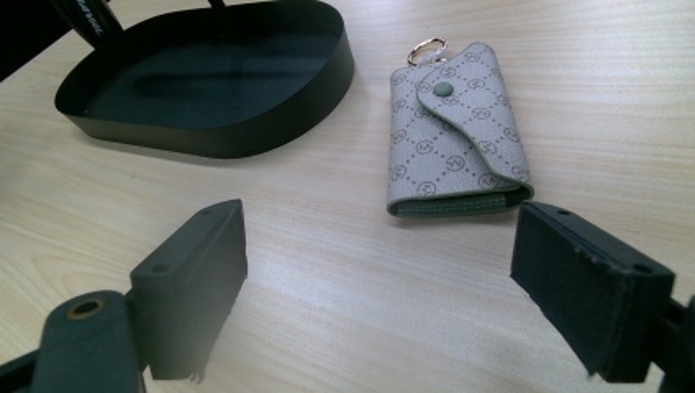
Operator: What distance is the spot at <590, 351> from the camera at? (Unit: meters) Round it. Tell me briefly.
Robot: Somewhere near 0.07 m.
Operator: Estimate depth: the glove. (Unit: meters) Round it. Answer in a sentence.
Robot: I can't spot any glove.
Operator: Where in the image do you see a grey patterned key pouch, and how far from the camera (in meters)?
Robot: <451, 130>, 0.18 m
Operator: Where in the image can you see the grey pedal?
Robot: I don't see any grey pedal in this image.
